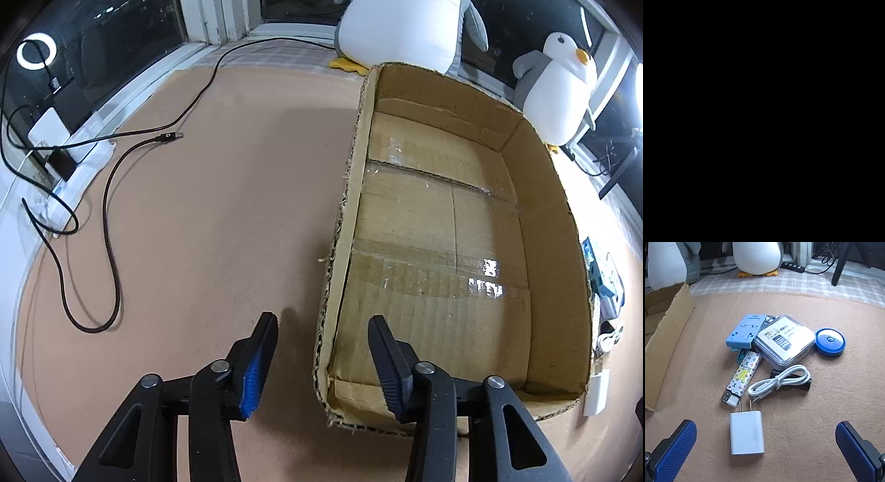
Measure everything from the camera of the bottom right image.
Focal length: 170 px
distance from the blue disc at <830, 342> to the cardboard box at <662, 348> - 26.0 cm.
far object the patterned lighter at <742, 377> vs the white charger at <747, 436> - The patterned lighter.
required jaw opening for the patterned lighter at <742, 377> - 2.3 cm.
